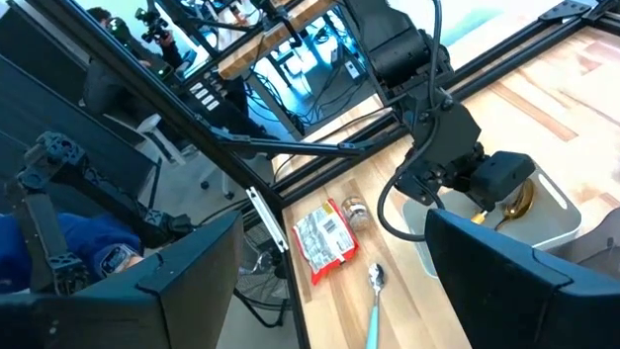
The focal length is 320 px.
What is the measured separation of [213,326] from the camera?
3.25 inches

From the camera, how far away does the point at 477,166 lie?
1.291ft

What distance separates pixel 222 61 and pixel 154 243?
1.257 metres

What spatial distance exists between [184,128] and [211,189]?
197.8cm

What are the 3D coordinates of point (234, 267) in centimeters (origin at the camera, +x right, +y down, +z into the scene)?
(-2.3, 2.8, 9.8)

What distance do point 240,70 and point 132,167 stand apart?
2024 millimetres

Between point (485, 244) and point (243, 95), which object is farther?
point (243, 95)

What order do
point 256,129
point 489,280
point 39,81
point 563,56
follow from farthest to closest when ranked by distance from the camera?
point 39,81 > point 256,129 > point 563,56 > point 489,280

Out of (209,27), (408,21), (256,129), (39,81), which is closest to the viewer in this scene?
(408,21)

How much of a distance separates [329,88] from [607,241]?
200.4cm

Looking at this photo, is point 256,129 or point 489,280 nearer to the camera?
point 489,280

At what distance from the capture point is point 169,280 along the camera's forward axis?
6.3cm

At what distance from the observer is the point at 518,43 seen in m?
0.672

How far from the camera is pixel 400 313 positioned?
48.6cm

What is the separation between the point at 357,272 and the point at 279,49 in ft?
7.806

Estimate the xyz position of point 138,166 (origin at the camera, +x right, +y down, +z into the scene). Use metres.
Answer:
(-1.686, -0.079, 3.147)

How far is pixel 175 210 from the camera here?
2573 millimetres

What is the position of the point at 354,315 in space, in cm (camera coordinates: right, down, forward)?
(7.2, 23.0, 52.2)

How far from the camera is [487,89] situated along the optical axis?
0.649 m

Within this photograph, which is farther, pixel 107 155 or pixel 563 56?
pixel 107 155

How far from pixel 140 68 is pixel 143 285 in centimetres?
51.8

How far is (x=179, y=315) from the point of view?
2.57 inches

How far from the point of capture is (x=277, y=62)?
2606mm
